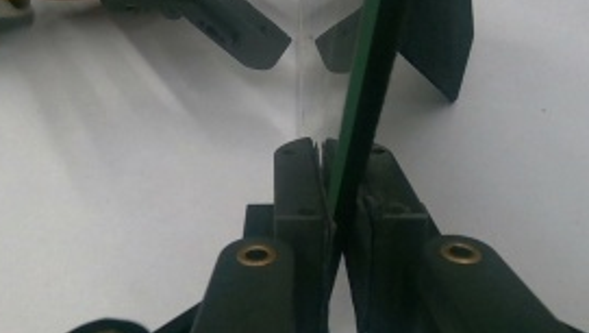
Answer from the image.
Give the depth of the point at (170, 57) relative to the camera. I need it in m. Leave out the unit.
0.248
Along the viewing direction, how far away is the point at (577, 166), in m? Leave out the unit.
0.174
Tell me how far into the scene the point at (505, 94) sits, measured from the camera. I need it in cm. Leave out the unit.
20.0
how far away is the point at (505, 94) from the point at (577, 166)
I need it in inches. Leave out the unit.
1.7
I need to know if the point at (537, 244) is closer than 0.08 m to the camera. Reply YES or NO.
NO
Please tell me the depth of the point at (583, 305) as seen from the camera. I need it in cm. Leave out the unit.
14.4
